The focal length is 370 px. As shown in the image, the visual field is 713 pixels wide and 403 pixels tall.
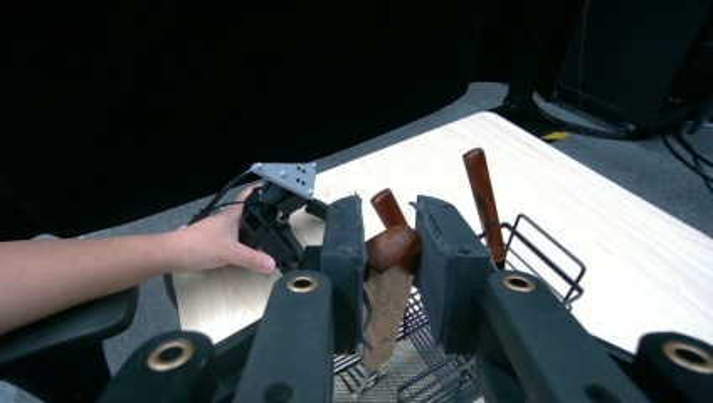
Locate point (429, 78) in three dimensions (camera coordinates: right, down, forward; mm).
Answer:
(287, -479, 1419)

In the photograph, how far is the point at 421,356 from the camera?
1.188 feet

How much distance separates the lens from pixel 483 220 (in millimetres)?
294

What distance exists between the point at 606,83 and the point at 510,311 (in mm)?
1834

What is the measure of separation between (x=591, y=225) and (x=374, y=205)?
358 millimetres

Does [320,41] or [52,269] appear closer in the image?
[52,269]

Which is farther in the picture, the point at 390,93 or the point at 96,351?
the point at 390,93

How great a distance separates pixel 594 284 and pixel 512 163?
227 mm

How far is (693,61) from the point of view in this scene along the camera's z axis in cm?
138.1

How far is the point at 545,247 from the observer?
45.0 centimetres

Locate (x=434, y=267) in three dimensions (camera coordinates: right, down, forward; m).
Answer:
(0.019, 0.016, 0.087)

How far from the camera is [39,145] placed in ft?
2.621

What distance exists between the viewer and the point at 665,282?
399 millimetres

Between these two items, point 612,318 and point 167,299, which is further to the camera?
point 167,299

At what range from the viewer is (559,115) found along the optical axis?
1.729m

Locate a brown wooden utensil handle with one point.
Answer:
[385, 311]

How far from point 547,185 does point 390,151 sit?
247 millimetres

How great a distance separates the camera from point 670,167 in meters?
1.422
